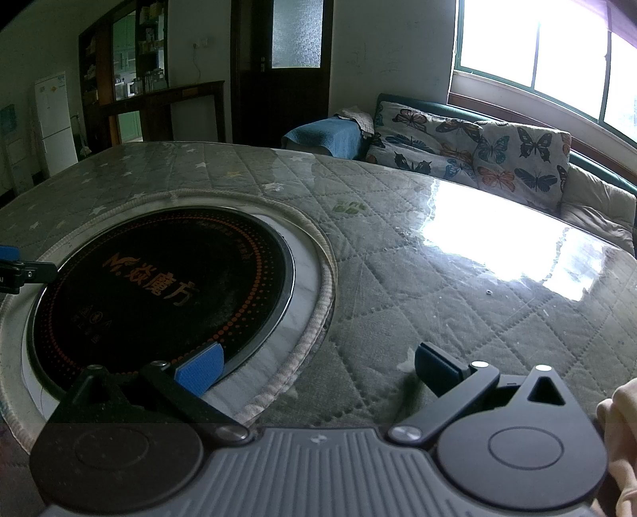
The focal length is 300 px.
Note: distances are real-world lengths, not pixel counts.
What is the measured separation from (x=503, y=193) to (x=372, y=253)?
56.83 inches

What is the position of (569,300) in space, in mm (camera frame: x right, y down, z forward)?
(228, 22, 198)

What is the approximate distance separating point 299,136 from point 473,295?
1.132 metres

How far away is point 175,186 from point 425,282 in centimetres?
31.9

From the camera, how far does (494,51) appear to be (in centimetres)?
153.5

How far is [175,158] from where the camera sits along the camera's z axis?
44.3 cm

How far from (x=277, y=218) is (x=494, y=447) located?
268 millimetres

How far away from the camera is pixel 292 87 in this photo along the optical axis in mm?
1975

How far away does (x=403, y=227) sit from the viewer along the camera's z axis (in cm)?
27.3

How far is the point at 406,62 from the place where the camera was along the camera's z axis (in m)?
1.415

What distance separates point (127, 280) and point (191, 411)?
18.3 centimetres

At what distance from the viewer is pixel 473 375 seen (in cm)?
8.1

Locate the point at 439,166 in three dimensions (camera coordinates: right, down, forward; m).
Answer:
(0.601, -0.542, 1.321)

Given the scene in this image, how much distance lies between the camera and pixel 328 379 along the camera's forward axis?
0.147 m

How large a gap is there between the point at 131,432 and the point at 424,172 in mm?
1493

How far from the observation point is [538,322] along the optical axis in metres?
0.178

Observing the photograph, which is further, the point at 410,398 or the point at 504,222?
the point at 504,222

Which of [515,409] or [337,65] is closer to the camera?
[515,409]

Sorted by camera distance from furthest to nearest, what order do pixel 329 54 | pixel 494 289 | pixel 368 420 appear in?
1. pixel 329 54
2. pixel 494 289
3. pixel 368 420

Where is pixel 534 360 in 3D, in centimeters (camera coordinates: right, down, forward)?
(14.1, 5.6, 15.1)

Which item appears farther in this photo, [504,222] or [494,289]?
[504,222]

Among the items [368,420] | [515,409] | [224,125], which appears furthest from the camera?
[224,125]

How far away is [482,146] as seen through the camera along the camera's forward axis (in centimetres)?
128.4
